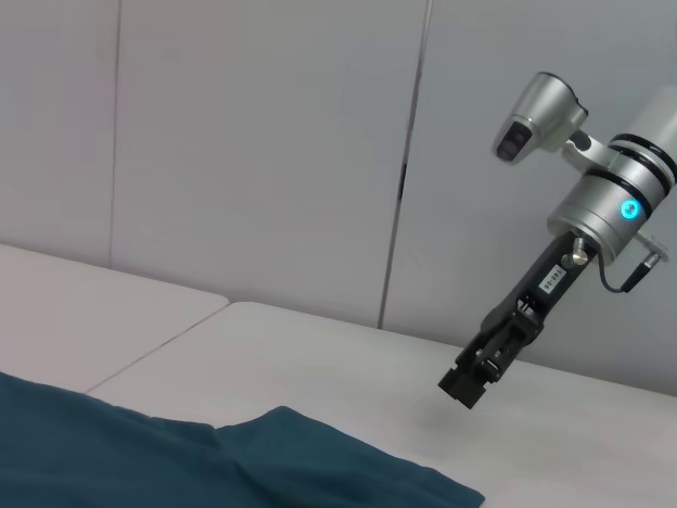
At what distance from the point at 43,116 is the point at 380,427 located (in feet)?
2.038

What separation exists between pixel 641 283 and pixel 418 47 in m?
0.351

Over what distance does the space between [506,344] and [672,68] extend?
1.226 feet

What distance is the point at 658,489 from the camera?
0.531 m

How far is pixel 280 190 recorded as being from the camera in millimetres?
810

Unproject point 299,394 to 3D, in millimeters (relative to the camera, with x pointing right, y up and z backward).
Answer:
(-36, -130, -611)

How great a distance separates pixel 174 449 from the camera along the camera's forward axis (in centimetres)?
48.4

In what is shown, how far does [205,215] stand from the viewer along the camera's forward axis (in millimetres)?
847

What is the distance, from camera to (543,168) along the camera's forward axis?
0.718m

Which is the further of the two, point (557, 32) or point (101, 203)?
point (101, 203)

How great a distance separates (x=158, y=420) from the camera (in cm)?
52.1

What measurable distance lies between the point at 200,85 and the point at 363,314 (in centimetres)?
34.5

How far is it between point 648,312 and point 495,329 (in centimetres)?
32.7

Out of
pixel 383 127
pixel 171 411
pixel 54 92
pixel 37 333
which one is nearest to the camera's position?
pixel 171 411

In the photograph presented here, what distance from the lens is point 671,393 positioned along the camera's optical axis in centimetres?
73.1

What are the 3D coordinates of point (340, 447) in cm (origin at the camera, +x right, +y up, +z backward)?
(0.1, -15.2, -51.9)

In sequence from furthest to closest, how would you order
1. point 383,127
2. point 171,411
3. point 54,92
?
point 54,92, point 383,127, point 171,411

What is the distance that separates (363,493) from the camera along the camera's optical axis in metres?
0.446

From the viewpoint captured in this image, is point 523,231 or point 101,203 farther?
point 101,203

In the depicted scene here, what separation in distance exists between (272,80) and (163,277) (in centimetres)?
30.2

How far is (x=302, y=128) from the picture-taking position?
785mm

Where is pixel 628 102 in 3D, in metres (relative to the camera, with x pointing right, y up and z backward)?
(0.294, 0.154, -0.681)

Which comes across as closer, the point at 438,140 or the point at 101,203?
the point at 438,140
